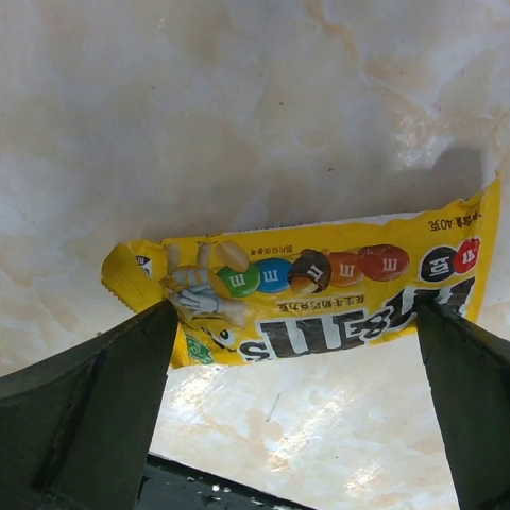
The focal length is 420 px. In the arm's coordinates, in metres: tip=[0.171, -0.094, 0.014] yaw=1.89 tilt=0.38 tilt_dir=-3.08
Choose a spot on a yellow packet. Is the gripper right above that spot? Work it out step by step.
Yellow packet: pixel (322, 287)
Spot straight below the gripper: (296, 309)
Gap right in the picture ≈ 0.006 m
Gap up in the picture ≈ 0.022 m
Picture right, in the arm's axes = (cos(yaw), sin(yaw)) = (cos(1.89), sin(1.89)) = (-0.314, 0.949)
Picture up, in the arm's axes = (-sin(yaw), cos(yaw)) = (-0.949, -0.314)
Move = gap right * picture right + gap up * picture up = 0.006 * (-0.314, 0.949) + 0.022 * (-0.949, -0.314) = (-0.023, -0.001) m
New position = tip + move = (0.171, -0.094) + (-0.023, -0.001) = (0.148, -0.095) m
Distance to move = sqrt((-0.023)^2 + (-0.001)^2) = 0.023 m
Lined up (within 0.02 m)? 0.023 >= 0.02, so no
